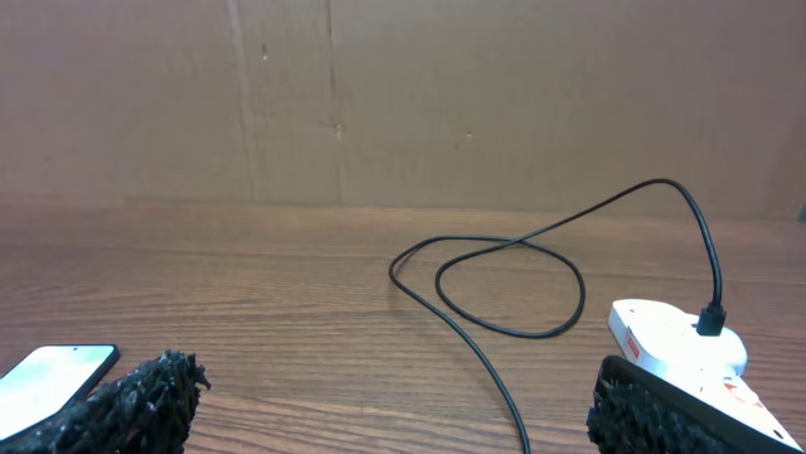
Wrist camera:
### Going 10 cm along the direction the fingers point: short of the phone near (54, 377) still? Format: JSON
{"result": true}

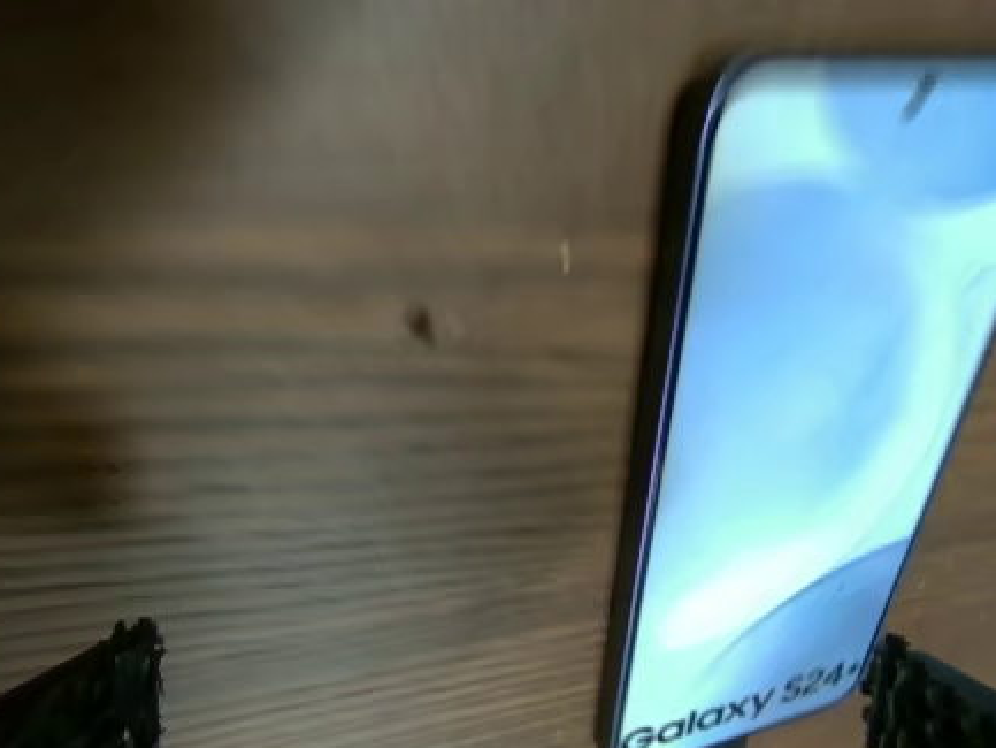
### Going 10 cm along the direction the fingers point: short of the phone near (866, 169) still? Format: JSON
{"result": false}

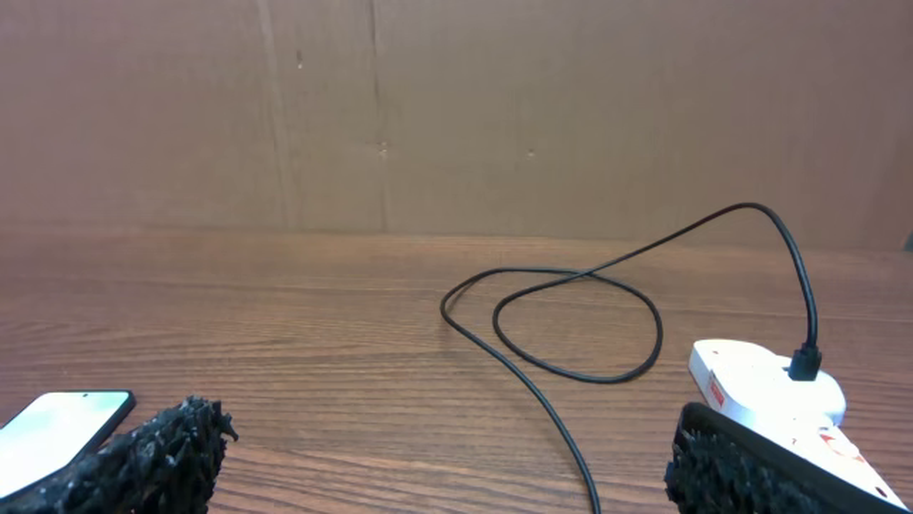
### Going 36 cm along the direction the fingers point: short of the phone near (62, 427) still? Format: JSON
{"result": false}

